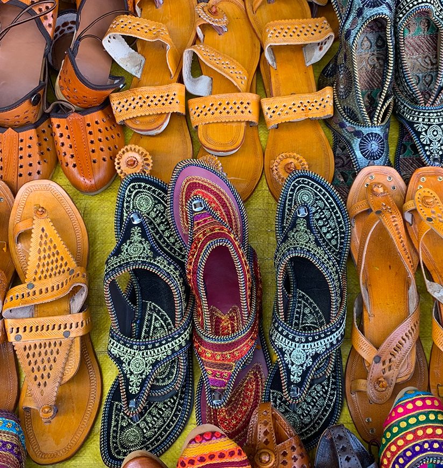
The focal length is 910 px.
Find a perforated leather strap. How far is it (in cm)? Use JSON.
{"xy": [384, 356], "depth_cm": 104.9}
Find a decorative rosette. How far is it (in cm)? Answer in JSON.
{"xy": [133, 161], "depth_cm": 114.1}
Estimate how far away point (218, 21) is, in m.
1.211
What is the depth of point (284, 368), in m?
1.021
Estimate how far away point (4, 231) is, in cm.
116.5
